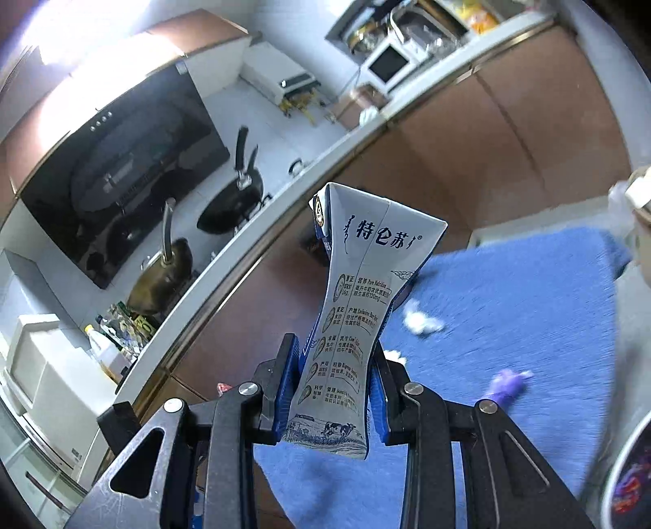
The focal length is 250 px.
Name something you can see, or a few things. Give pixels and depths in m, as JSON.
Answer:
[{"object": "milk carton", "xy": [358, 318], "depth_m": 0.094}]

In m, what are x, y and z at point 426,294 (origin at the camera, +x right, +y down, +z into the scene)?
(0.188, 0.035, 0.468)

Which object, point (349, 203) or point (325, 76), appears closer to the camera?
point (349, 203)

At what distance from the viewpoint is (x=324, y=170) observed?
0.707 metres

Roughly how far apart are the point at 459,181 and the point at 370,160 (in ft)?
1.425

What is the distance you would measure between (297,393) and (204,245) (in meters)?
1.123

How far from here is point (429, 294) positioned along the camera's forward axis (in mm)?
459

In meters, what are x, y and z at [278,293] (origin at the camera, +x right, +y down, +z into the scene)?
(-0.126, 0.040, 0.605)

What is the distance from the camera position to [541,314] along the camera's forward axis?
235mm

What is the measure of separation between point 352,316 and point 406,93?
1.027 meters

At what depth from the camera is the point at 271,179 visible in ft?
4.048

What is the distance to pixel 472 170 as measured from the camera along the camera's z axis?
0.855 metres

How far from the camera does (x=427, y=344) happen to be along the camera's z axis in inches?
14.77

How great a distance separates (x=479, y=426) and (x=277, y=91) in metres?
1.652

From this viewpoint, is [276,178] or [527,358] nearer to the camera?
[527,358]

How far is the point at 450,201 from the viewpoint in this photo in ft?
3.369

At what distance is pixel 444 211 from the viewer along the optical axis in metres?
0.993

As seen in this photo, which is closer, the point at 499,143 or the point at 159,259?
the point at 159,259
